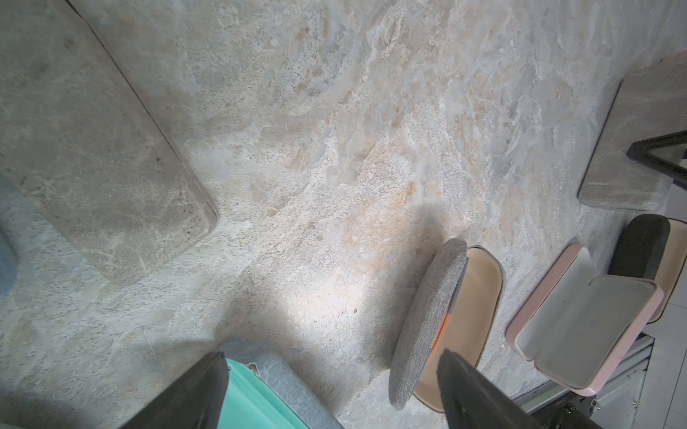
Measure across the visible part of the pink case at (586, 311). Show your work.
Real span ≈ 16.3 cm
Edges: (544, 373), (611, 275)
Span in pixels = √((611 − 544)² + (373 − 275)²) = 119 px
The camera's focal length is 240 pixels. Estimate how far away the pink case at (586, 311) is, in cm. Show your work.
Distance = focal length × real span ÷ span in pixels = 240 × 16.3 ÷ 119 = 32.9 cm
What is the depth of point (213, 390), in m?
0.084
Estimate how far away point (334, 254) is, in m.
0.216
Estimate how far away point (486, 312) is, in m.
0.236
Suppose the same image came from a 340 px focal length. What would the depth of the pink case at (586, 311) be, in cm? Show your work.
Distance = focal length × real span ÷ span in pixels = 340 × 16.3 ÷ 119 = 46.6 cm
